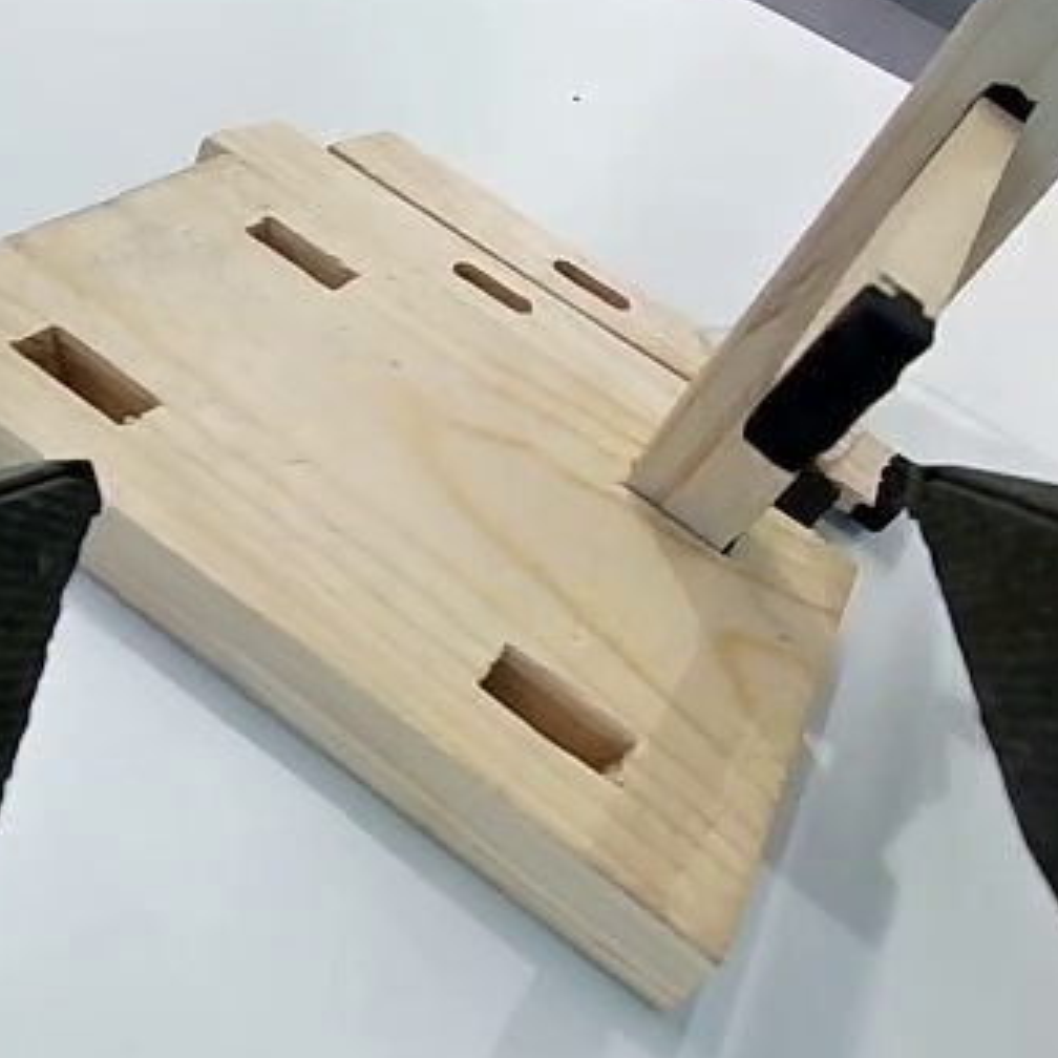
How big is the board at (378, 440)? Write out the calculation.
Actual size ~ 23.2 cm
Edges: (80, 212), (795, 760)
Size in pixels = sqrt((795 - 80)**2 + (760 - 212)**2) = 901 px
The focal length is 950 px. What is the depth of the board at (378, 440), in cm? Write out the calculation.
Distance = focal length * actual size / size in pixels = 950 * 23.2 / 901 = 24.5 cm
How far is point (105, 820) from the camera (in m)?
0.183
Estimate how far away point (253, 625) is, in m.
0.197
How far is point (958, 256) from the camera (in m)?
0.160
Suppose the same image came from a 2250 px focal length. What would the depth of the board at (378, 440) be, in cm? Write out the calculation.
Distance = focal length * actual size / size in pixels = 2250 * 23.2 / 901 = 57.9 cm
